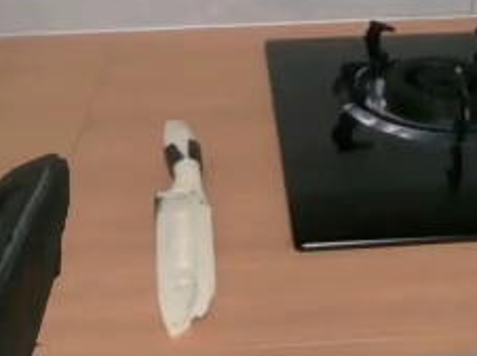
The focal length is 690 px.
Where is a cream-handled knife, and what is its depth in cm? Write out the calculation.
Position in the image: (184, 234)
Endpoints: (157, 228), (212, 228)
Apparent size = 212 - 157 = 55 px
Real size ≈ 4.0 cm
Depth = focal length × real size / apparent size = 690 × 4.0 / 55 = 50.2 cm
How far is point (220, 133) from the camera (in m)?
0.65
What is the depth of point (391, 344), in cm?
45.4
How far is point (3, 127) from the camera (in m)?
0.68
